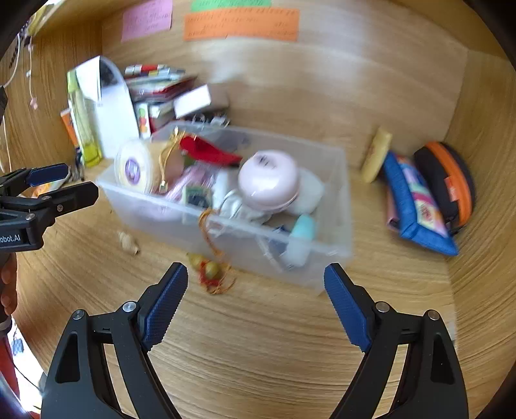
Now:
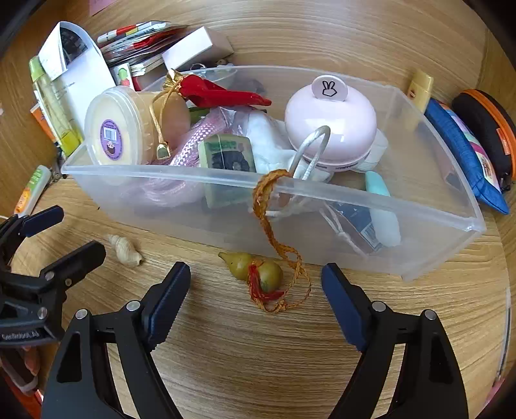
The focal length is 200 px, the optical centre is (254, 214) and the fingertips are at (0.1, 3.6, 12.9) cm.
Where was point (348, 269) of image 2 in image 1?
[270, 278]
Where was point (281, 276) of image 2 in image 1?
[219, 271]
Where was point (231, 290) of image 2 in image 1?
[190, 277]
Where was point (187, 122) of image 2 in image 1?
[181, 167]
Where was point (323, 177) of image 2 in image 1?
[258, 215]
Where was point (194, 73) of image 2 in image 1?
[192, 130]
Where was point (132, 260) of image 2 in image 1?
[131, 249]
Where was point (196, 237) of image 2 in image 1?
[175, 241]
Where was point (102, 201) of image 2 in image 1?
[119, 209]
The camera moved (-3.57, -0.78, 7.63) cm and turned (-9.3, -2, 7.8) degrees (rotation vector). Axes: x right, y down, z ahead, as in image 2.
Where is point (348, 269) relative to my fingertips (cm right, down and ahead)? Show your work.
Same point in image 1: (270, 278)
Lens distortion: too large to triangulate
Estimated depth ≈ 11.9 cm
Right of the camera ≈ 6.3 cm
Down from the camera ≈ 3.7 cm
From the fingertips = (right, down, depth) - fingertips = (6.3, 3.7, 11.9) - (0.1, 3.6, 12.9) = (6.2, 0.1, -1.0) cm
Would the fingertips close on that exact spot? no
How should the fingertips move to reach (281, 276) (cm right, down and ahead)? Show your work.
Same point in image 1: (219, 271)
Lens distortion: small
Without the rotation = (219, 271) rotated by (9.3, 2, -7.8) degrees = (233, 241)
Shift in x = 233 - 281 = -48 px
Pixels from centre = 233 - 254 = -21 px
Depth = (focal length * move right - pixels from centre * move ahead) / shift = (200 * (-3.57) - (-21) * 7.63) / (-48) = (-714 - (-160.23)) / (-48) = -553.77 / (-48) = 11.5 cm
Right of the camera ≈ 1.6 cm
Down from the camera ≈ 3.8 cm
From the fingertips = (right, down, depth) - fingertips = (1.6, 3.8, 11.5) - (0.1, 3.6, 12.9) = (1.5, 0.2, -1.4) cm
Would the fingertips close on that exact spot? yes
